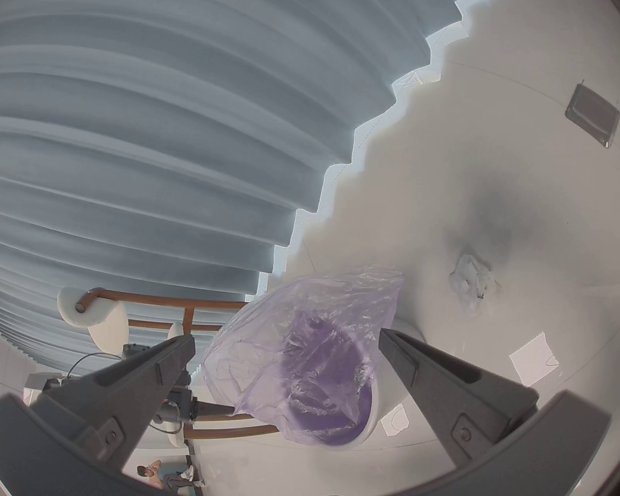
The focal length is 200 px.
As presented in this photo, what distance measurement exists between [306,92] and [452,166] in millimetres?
404

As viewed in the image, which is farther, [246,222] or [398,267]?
[246,222]

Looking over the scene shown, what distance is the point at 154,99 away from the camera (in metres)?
0.338

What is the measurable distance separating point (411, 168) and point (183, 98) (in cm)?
60.6

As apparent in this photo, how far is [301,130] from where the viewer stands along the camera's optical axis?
485mm

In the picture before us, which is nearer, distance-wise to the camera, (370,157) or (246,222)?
(370,157)

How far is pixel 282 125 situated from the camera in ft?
1.540

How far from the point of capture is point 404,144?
48.6 centimetres

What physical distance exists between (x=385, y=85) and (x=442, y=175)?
1.016ft

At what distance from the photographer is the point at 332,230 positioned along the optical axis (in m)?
0.669

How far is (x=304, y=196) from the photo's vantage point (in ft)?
2.166

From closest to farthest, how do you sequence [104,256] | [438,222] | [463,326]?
[463,326], [438,222], [104,256]

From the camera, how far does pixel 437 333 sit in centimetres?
36.7

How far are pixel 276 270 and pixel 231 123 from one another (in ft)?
2.047

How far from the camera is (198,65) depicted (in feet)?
0.934

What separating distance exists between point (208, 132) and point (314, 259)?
52.4 cm

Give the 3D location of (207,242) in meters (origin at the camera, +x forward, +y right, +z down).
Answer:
(0.710, -0.391, -0.020)

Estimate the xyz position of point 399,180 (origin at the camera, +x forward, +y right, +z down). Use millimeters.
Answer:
(494, 237, -173)

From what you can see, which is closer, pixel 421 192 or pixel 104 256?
pixel 421 192

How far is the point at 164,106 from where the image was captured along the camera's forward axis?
1.174 feet

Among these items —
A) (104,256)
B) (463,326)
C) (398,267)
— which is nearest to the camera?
(463,326)

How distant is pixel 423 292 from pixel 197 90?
2.301 feet

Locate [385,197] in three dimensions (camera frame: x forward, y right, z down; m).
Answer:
(0.522, 0.206, -0.134)
